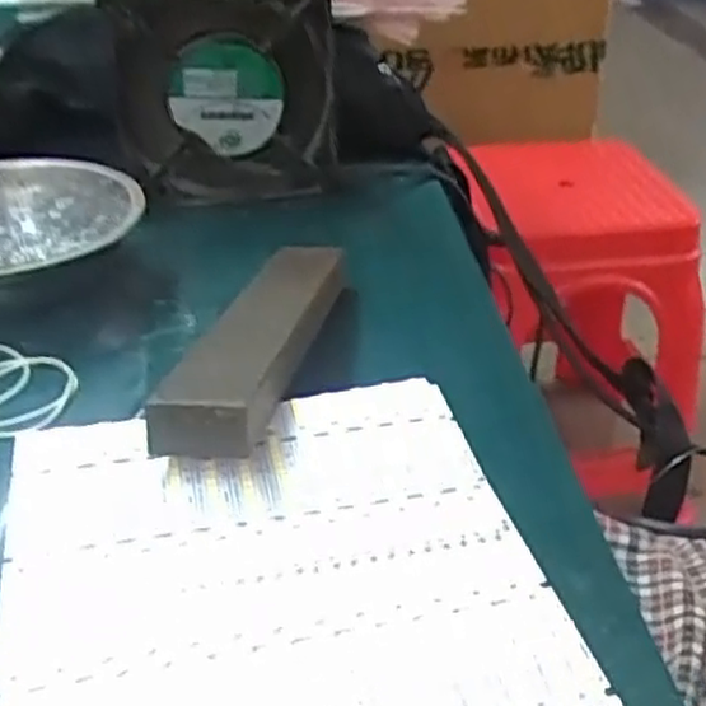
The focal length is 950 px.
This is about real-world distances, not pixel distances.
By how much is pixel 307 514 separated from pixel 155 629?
58 millimetres

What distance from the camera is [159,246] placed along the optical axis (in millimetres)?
494

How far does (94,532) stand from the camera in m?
0.282

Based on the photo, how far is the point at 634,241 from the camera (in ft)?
3.653

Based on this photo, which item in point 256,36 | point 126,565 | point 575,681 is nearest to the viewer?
point 575,681

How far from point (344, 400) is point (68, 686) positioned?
0.137 m

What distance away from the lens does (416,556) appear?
272 millimetres

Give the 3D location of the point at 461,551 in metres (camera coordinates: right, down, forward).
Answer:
(0.031, 0.058, 0.274)

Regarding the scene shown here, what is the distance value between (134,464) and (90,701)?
89 mm

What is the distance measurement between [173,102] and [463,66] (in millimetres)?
1170

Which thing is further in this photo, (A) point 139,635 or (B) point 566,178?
(B) point 566,178

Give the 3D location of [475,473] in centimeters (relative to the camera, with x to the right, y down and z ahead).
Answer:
(3.9, 3.9, 30.4)

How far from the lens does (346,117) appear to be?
0.553m

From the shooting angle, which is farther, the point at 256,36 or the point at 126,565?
the point at 256,36

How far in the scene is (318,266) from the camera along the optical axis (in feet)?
1.412

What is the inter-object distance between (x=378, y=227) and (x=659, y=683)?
1.052 feet

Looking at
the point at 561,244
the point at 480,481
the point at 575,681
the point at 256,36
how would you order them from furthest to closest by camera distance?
the point at 561,244 → the point at 256,36 → the point at 480,481 → the point at 575,681

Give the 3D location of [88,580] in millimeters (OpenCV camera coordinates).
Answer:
(-74, 64, 267)

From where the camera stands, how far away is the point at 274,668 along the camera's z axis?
24.0 cm

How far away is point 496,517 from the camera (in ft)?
0.942

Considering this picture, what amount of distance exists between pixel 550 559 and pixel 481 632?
6.8cm

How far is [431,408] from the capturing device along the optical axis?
0.332 m

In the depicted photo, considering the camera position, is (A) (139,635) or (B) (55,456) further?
(B) (55,456)
